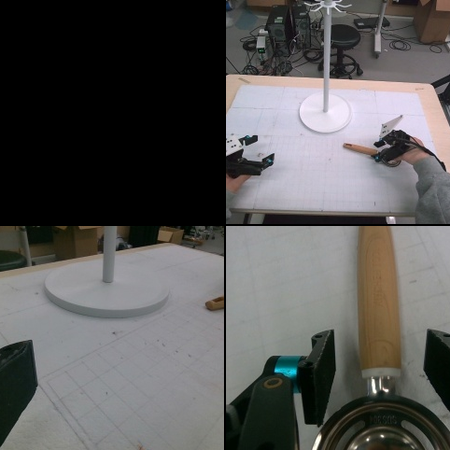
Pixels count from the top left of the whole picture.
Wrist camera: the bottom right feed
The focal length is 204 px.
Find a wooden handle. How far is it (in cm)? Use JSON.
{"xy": [378, 305], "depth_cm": 10.9}
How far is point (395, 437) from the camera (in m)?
0.101
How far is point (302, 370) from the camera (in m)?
0.069
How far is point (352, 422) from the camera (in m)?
0.100
